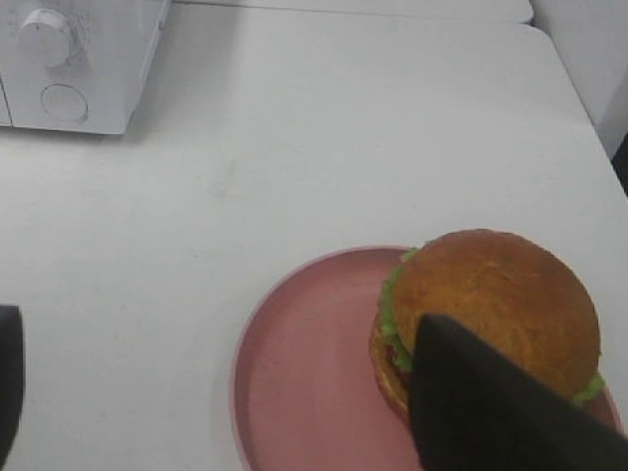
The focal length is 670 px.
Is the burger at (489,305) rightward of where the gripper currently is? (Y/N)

Y

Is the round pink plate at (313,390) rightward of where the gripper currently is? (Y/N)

Y

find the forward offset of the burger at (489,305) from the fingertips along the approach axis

about 17.1 cm

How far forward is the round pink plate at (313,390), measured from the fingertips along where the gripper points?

about 22.5 cm

